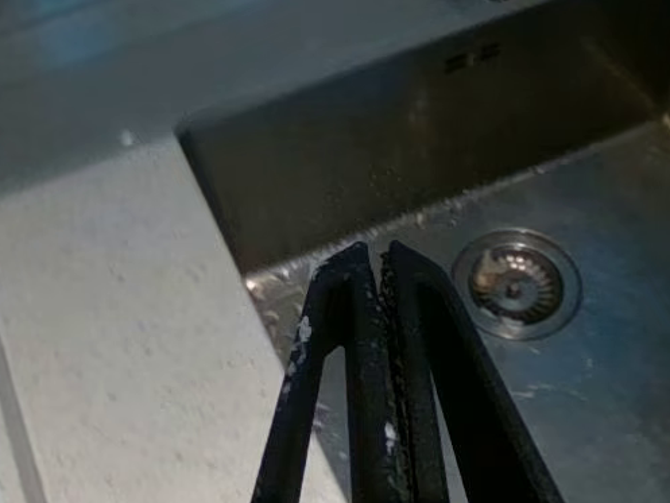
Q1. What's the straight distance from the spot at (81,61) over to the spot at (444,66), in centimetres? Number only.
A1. 28.9

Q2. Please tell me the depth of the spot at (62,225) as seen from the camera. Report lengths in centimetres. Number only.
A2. 60.5

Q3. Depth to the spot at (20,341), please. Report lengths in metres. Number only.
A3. 0.554

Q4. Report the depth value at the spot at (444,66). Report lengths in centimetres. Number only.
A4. 73.3

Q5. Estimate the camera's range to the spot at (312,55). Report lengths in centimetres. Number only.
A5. 69.5

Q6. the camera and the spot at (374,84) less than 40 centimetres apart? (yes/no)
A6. no

